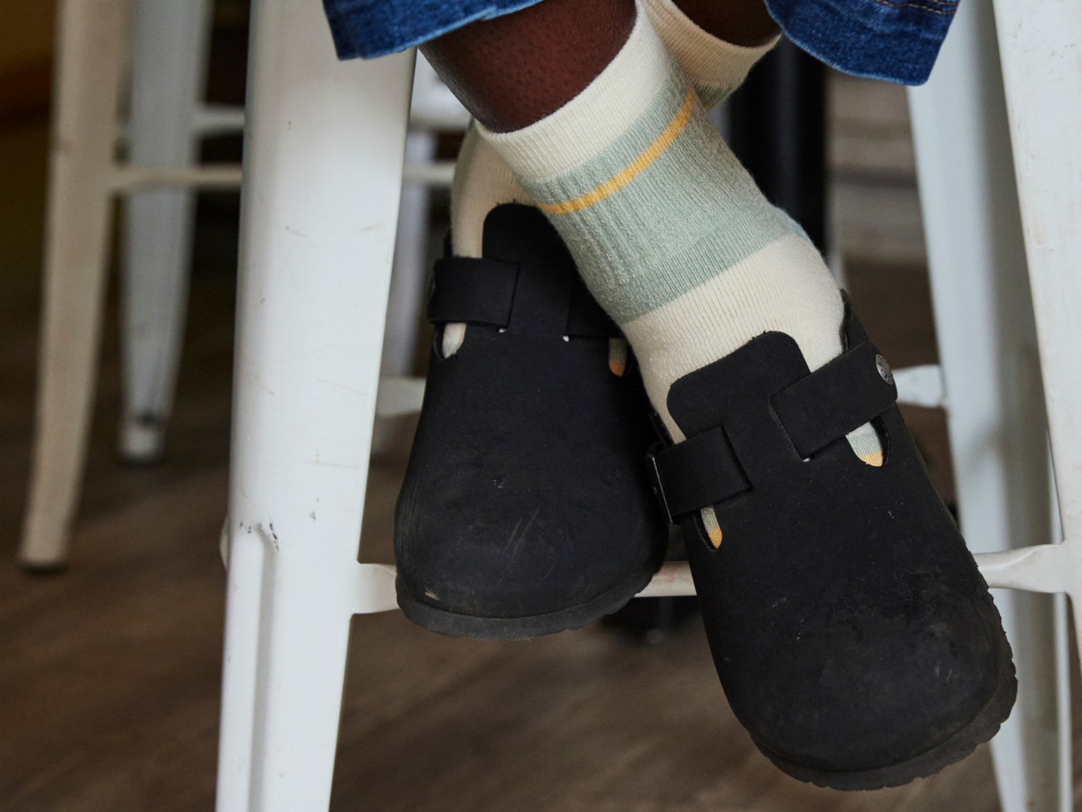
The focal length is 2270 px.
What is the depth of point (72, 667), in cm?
148.3
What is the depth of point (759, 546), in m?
0.91
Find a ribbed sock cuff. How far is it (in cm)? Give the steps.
Location: (590, 112)
Edge pixels: (514, 171), (665, 51)
Apparent size = sqrt((665 - 514)^2 + (171 - 51)^2) = 193 px
Physical size: about 7.7 cm
Distance = focal length * physical size / apparent size = 2270 * 7.7 / 193 = 90.6 cm
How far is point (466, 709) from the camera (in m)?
1.41
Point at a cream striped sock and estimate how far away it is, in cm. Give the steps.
Location: (671, 223)
Edge pixels: (575, 98), (870, 460)
Apparent size = sqrt((870 - 575)^2 + (460 - 98)^2) = 467 px
Physical size: about 19.0 cm
Distance = focal length * physical size / apparent size = 2270 * 19.0 / 467 = 92.4 cm
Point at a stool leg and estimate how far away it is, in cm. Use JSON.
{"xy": [997, 429], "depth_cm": 118.2}
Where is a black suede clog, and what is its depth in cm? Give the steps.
Location: (831, 571)
Edge pixels: (736, 350), (919, 774)
Apparent size = sqrt((919 - 736)^2 + (774 - 350)^2) = 462 px
Physical size: about 18.5 cm
Distance = focal length * physical size / apparent size = 2270 * 18.5 / 462 = 90.9 cm
